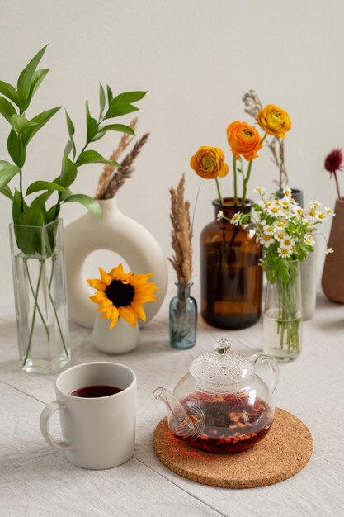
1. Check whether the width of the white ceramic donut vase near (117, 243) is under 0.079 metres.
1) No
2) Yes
1) No
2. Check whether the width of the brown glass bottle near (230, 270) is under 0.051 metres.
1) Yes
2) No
2) No
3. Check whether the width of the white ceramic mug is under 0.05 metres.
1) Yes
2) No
2) No
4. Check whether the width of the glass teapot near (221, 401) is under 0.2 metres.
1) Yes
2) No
1) Yes
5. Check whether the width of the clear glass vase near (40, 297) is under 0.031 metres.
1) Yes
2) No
2) No
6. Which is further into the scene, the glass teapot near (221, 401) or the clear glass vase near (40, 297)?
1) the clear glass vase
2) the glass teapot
1) the clear glass vase
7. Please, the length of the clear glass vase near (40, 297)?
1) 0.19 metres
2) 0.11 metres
1) 0.19 metres
